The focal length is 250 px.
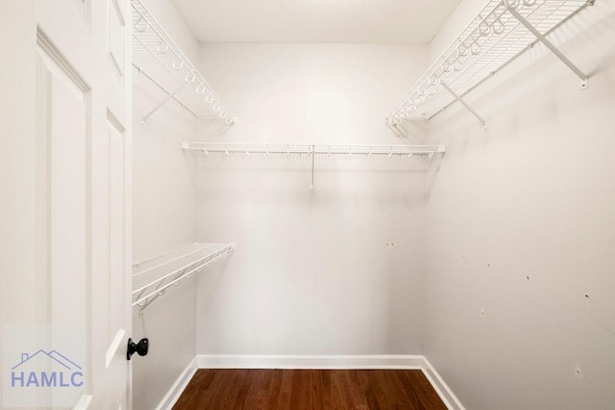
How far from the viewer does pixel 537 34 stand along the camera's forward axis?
847 millimetres

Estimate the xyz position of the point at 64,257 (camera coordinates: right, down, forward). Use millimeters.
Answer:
(-455, 98, 464)

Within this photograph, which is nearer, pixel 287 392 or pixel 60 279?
pixel 60 279

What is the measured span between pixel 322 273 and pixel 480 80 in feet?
5.38

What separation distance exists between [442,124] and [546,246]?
112cm

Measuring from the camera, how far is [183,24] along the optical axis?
1766 millimetres

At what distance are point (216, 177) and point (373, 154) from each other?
129 cm

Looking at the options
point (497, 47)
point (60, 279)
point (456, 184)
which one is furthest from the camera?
point (456, 184)

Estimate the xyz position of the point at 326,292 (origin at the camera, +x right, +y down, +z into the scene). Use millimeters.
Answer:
(154, 713, 2027)

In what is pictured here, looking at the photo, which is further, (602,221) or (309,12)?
(309,12)

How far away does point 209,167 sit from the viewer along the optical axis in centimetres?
201

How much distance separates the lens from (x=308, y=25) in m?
1.81

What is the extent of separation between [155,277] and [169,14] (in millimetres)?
1624

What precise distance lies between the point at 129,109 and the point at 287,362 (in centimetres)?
201

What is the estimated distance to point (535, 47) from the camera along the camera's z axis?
1053 millimetres

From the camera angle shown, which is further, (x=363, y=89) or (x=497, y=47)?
(x=363, y=89)

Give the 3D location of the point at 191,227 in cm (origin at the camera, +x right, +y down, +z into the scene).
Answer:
(-90, 18, 192)

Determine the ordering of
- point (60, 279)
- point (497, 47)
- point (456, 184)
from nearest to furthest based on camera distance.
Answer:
point (60, 279) → point (497, 47) → point (456, 184)

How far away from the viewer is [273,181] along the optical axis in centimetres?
202

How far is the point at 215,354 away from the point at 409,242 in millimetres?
1831

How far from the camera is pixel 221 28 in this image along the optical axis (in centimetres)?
186

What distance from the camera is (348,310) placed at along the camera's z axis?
6.64 ft

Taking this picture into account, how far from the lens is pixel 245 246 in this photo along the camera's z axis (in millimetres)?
2023
